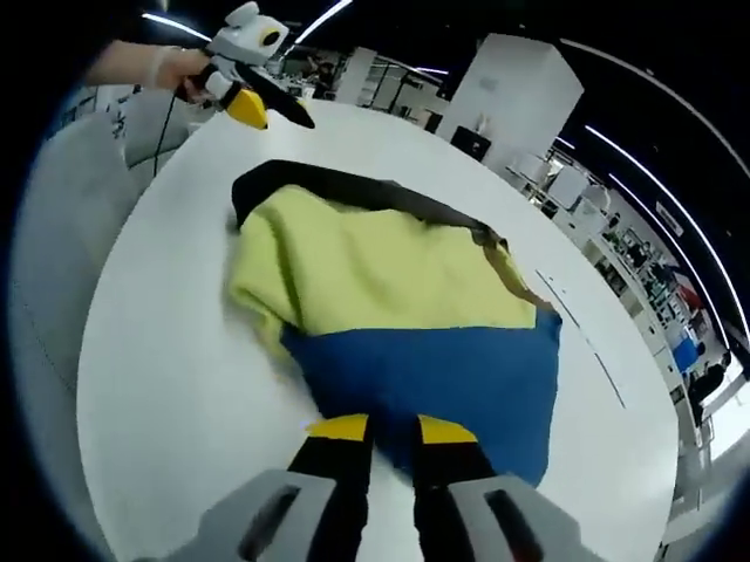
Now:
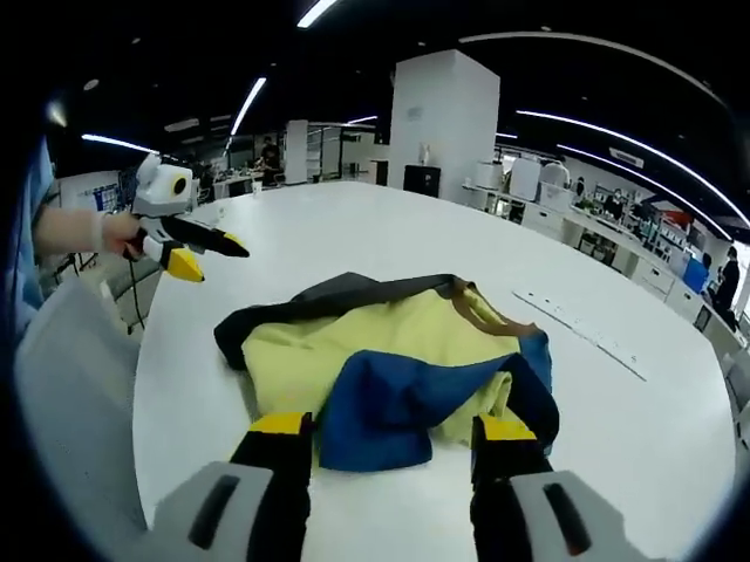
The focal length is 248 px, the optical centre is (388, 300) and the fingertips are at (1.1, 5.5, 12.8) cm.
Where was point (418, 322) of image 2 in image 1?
[450, 254]
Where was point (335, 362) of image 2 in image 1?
[354, 256]
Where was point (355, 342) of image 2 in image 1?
[383, 245]
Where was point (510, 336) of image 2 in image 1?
[530, 303]
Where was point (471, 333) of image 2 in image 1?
[497, 285]
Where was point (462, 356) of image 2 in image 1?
[484, 305]
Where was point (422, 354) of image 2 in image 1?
[447, 286]
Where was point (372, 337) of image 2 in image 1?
[400, 248]
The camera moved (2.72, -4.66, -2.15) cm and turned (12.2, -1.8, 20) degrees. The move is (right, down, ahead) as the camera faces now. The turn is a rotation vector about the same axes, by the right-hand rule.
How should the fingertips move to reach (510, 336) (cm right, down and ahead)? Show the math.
Match in image 1: (530, 303)
Lens distortion: too large to triangulate
Depth ≈ 27.8 cm
Right of the camera ≈ 15.1 cm
Down from the camera ≈ 4.5 cm
From the fingertips = (right, down, depth) − fingertips = (15.1, 4.5, 27.8) − (1.1, 5.5, 12.8) = (14.0, -1.0, 15.0) cm
Between the fingers? no
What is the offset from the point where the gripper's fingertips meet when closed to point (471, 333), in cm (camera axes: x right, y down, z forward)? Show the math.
Match in image 1: (497, 285)
Lens distortion: too large to triangulate
Depth ≈ 28.7 cm
Right of the camera ≈ 10.1 cm
Down from the camera ≈ 4.0 cm
From the fingertips = (right, down, depth) − fingertips = (10.1, 4.0, 28.7) − (1.1, 5.5, 12.8) = (9.0, -1.5, 15.9) cm
Between the fingers? no
